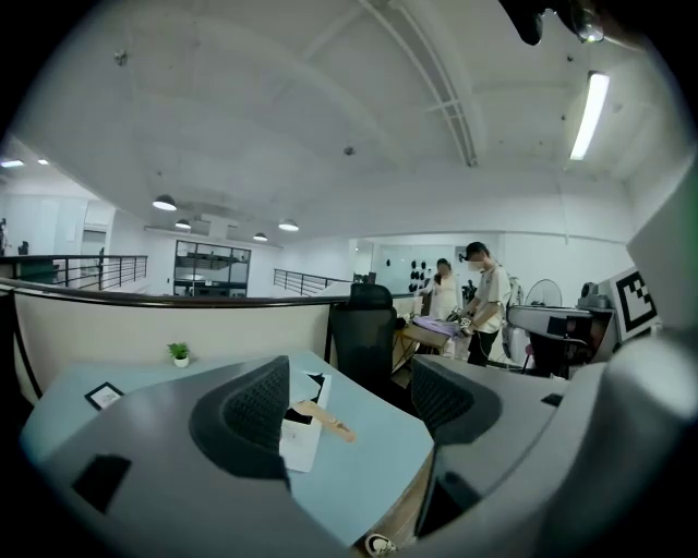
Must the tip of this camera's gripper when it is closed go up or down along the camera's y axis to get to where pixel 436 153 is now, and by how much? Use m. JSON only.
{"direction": "up", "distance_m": 2.342}

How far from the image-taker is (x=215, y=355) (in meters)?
0.588

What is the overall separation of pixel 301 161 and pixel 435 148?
2.737m

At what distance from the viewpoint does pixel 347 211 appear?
4211mm

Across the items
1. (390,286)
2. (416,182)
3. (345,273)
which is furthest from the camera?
(390,286)

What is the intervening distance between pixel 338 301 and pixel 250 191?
5.044 m

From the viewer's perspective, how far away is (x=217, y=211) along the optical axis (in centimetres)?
480.9

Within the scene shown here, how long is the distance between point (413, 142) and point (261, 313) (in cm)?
331.1

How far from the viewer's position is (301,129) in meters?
2.194

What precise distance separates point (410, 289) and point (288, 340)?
475.0cm

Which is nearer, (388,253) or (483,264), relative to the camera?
(483,264)

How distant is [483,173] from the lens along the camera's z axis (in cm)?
216.8

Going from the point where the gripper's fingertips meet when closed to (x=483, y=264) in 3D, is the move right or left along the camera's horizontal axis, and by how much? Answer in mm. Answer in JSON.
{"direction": "right", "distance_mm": 1356}

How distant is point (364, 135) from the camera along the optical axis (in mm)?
2309

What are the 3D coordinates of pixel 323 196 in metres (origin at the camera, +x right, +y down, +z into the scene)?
(-0.882, -2.520, 4.753)

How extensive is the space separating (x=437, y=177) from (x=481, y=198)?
37.55 inches

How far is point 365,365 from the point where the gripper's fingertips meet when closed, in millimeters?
1031

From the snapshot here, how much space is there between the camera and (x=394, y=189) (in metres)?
3.345

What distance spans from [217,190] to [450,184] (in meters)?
6.101

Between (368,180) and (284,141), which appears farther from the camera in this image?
(368,180)

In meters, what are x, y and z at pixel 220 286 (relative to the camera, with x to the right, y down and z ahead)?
(-5.647, 0.354, 6.009)

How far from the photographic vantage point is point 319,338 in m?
1.038

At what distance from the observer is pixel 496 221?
211.7 cm

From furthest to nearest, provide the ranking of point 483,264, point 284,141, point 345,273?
point 345,273 > point 284,141 > point 483,264

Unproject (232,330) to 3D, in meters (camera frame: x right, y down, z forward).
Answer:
(-0.555, 0.247, 0.651)

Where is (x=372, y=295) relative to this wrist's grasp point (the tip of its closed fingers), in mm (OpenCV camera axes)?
(127, 65, 958)

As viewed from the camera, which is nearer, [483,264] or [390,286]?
[483,264]
